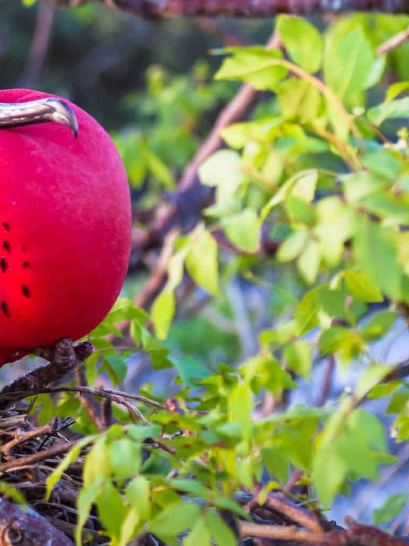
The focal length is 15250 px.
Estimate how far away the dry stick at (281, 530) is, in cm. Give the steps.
Edge pixels: (239, 529), (323, 537)
Physical size ≈ 5.7 cm
Size in pixels = √((323 - 239)² + (537 - 529)²) = 84 px
Depth = focal length × physical size / size in pixels = 15250 × 5.7 / 84 = 1034.8 cm
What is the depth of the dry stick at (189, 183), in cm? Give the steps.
Edge pixels: (277, 32), (135, 299)
Physical size ≈ 21.8 cm
Size in pixels = √((277 - 135)² + (299 - 32)²) = 302 px
Depth = focal length × physical size / size in pixels = 15250 × 21.8 / 302 = 1100.8 cm
